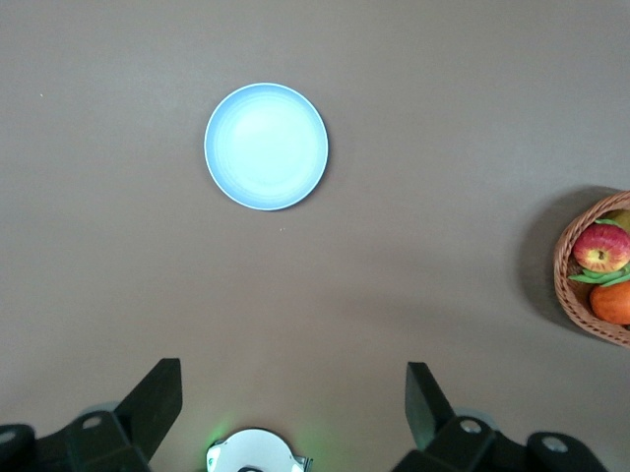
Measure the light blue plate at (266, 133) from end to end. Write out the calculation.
Physical span ≈ 19.9 cm
Edges: (266, 84), (266, 209)
Span in pixels = 209 − 84 = 125 px
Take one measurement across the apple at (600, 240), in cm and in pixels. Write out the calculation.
Physical span ≈ 7.2 cm
Edges: (600, 223), (600, 271)
Span in pixels = 271 − 223 = 48 px
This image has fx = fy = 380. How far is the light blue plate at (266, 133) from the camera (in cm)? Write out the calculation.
Depth = focal length × physical span ÷ span in pixels = 380 × 19.9 ÷ 125 = 60.5 cm
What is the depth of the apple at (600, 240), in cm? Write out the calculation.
Depth = focal length × physical span ÷ span in pixels = 380 × 7.2 ÷ 48 = 57.0 cm
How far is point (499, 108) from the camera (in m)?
0.611
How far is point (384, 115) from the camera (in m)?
0.618
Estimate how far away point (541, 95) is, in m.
0.606
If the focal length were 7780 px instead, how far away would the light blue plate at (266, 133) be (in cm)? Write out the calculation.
Depth = focal length × physical span ÷ span in pixels = 7780 × 19.9 ÷ 125 = 1238.6 cm
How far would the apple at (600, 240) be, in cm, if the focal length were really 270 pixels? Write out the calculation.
Depth = focal length × physical span ÷ span in pixels = 270 × 7.2 ÷ 48 = 40.5 cm
